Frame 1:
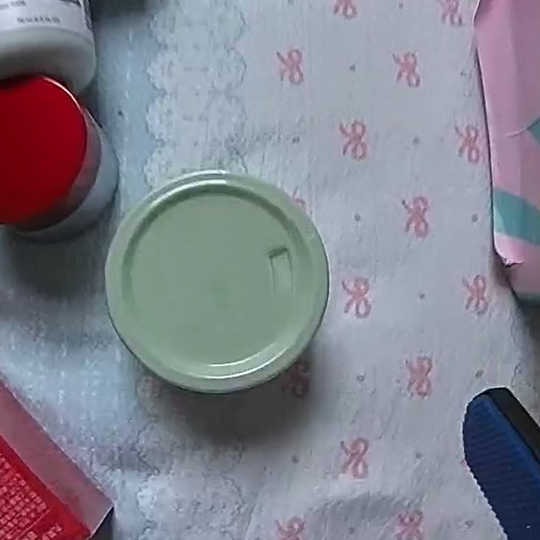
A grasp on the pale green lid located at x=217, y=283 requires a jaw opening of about 2.7 inches.
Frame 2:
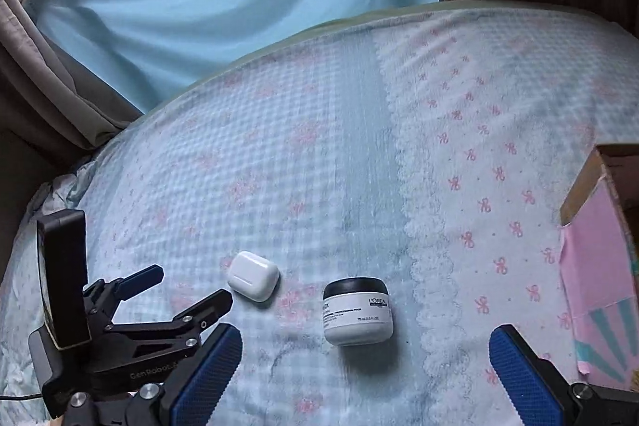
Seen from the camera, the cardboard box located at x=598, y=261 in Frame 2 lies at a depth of 6.3 inches.
